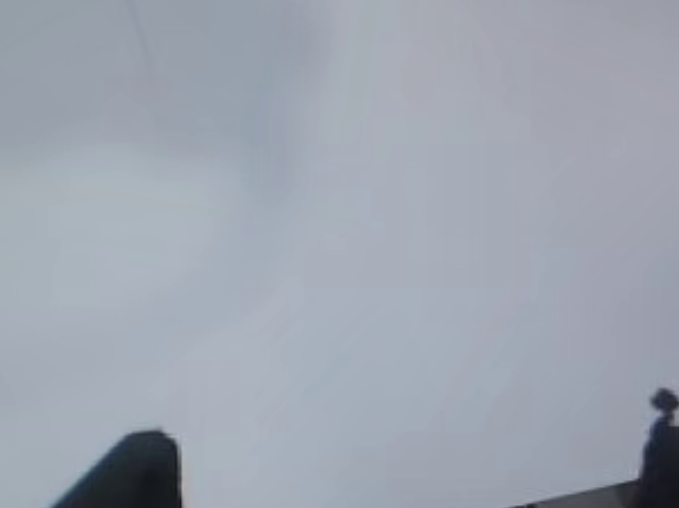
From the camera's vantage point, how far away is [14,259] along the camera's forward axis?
0.320 meters

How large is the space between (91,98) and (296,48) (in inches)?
2.28

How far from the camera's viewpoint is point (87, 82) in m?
0.308

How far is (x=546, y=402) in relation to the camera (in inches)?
12.42

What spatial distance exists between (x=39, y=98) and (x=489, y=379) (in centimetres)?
14.7

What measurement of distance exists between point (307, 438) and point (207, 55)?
112mm

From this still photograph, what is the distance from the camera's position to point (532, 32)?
0.295 meters

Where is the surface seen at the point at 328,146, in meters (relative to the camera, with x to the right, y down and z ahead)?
(-0.003, -0.030, 0.306)

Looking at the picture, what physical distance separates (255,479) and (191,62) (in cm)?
12.1

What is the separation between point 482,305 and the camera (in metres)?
0.312

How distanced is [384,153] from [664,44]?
80 mm

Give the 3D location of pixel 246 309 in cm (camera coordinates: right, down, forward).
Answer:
(-2.6, 1.6, 31.8)

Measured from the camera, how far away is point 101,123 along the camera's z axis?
0.310 metres

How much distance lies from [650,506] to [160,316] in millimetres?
224

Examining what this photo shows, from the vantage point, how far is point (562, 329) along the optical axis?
0.311 metres

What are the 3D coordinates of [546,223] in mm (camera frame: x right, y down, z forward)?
(57, -8, 306)

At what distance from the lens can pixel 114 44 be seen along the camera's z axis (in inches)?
12.00

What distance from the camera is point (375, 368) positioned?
318mm
